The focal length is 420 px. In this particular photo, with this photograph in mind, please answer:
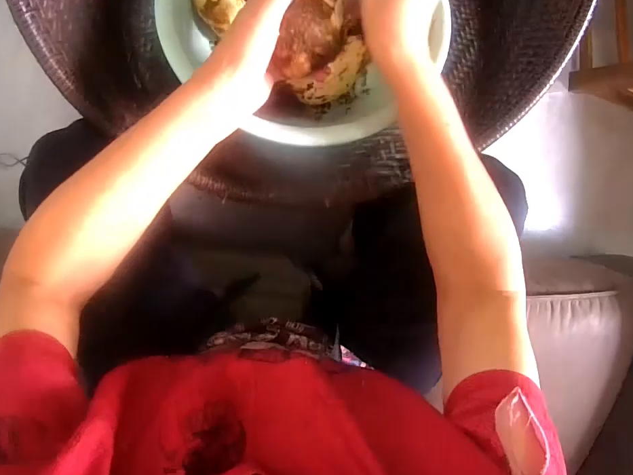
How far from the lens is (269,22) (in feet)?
0.893

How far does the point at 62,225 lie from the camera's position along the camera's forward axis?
273mm

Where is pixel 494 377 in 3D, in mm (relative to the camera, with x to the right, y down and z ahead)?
(130, 105, 275)

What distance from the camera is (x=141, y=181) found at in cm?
29.3

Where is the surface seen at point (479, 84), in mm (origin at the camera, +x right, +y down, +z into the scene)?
(209, -186, 471)

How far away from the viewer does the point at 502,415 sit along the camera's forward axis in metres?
0.236

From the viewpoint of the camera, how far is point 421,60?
0.281m

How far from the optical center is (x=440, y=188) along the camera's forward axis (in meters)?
0.326

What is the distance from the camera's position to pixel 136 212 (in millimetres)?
306

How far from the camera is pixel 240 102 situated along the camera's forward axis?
1.008 ft

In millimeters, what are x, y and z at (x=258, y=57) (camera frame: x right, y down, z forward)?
(-43, -133, 286)

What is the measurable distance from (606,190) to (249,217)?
1012 mm

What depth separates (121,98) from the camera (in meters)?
0.384
